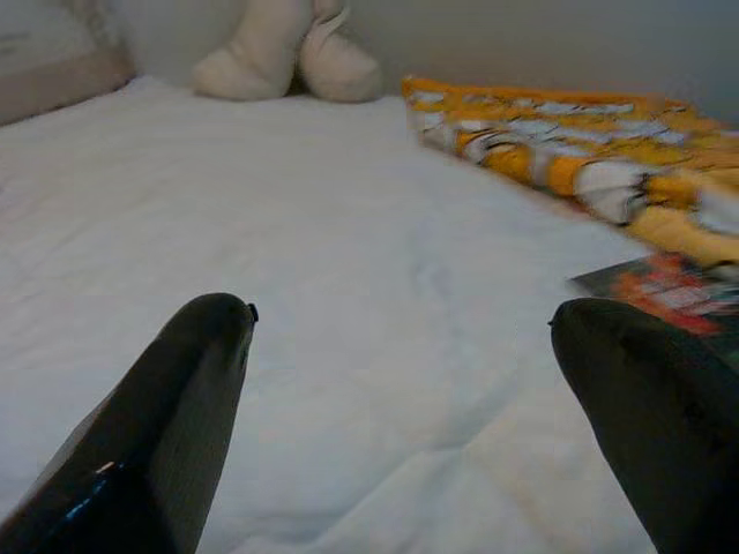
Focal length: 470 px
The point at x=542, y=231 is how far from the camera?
22.5 in
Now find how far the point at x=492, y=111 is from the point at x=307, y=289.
32.6 in
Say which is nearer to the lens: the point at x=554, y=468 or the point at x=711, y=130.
the point at x=554, y=468
